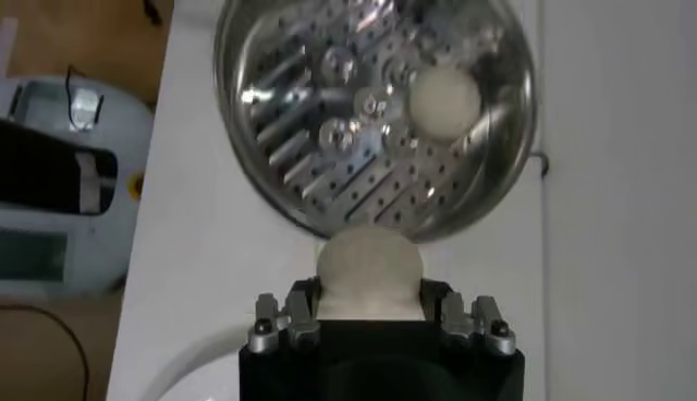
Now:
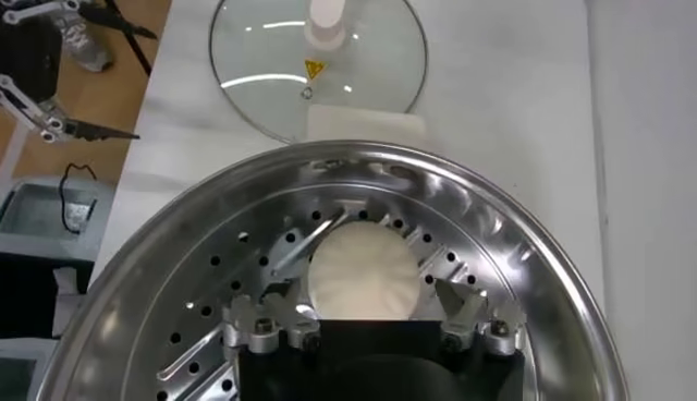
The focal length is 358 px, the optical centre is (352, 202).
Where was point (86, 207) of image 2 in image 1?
[93, 104]
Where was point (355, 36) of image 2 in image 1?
out of view
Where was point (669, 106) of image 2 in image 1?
out of view
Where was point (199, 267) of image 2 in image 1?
[271, 25]
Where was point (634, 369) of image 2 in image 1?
[557, 159]
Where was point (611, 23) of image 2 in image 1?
out of view
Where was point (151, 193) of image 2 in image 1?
[198, 27]
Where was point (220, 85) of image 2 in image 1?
out of view
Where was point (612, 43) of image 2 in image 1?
out of view
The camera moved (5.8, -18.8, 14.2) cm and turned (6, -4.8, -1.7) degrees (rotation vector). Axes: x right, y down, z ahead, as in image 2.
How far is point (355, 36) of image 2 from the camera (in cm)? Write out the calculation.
In image 1: out of view, so can't triangulate
Depth ≈ 49.0 cm
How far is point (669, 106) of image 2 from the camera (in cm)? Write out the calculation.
In image 1: out of view, so can't triangulate
Depth ≈ 40.1 cm
